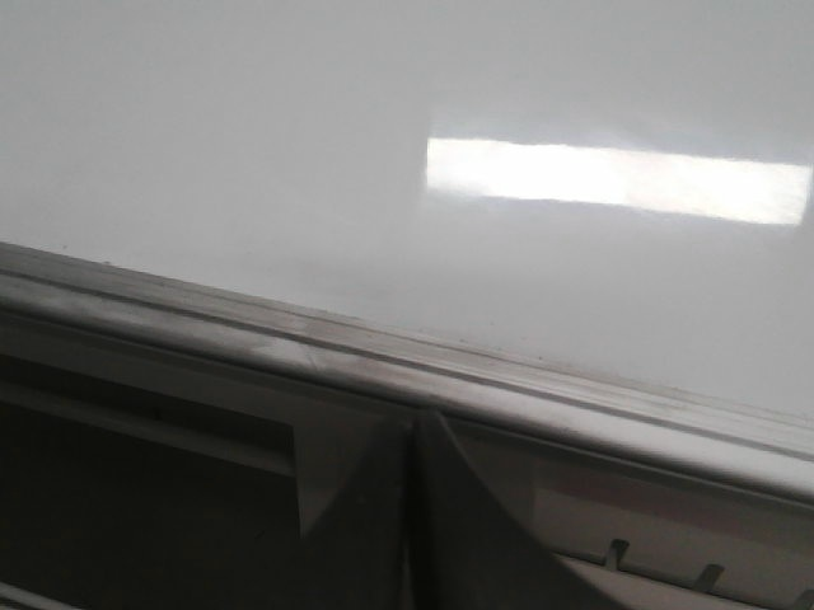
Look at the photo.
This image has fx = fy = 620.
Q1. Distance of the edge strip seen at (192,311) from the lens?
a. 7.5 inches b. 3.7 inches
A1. a. 7.5 inches

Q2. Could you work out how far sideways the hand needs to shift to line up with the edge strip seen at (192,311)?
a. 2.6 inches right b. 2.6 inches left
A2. b. 2.6 inches left

